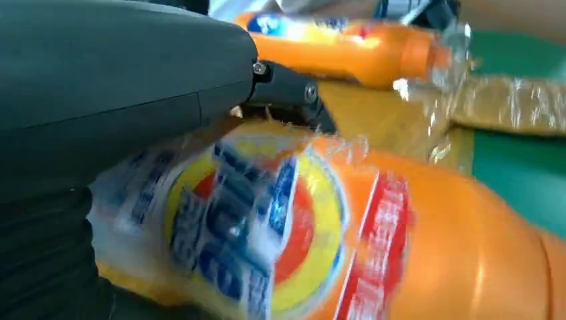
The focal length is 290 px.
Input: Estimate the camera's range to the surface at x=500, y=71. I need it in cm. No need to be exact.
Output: 39
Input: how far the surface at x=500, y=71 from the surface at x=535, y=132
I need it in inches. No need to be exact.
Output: 8
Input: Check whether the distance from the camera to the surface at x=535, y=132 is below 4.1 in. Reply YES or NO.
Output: NO
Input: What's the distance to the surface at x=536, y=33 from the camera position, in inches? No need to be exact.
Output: 21
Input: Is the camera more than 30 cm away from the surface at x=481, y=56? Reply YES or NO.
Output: YES
